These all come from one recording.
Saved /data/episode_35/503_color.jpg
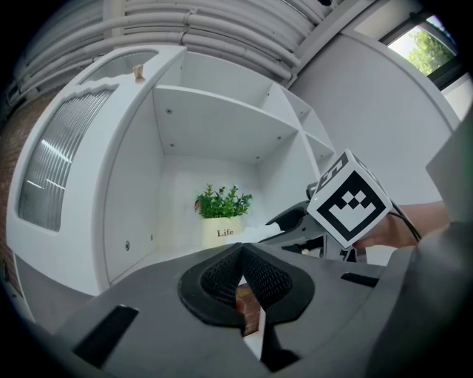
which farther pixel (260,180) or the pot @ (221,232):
pixel (260,180)
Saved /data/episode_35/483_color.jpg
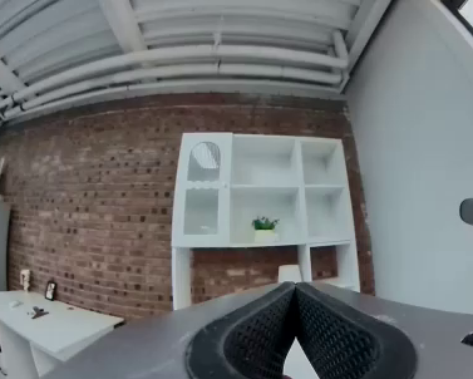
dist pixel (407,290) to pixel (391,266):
20.1 cm
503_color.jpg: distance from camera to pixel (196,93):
17.1 cm
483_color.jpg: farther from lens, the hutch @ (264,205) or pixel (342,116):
pixel (342,116)
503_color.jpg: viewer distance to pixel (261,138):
32.8 cm
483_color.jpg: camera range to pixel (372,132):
115.4 cm
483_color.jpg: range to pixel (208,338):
5.8 cm
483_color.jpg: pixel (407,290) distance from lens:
76.5 cm
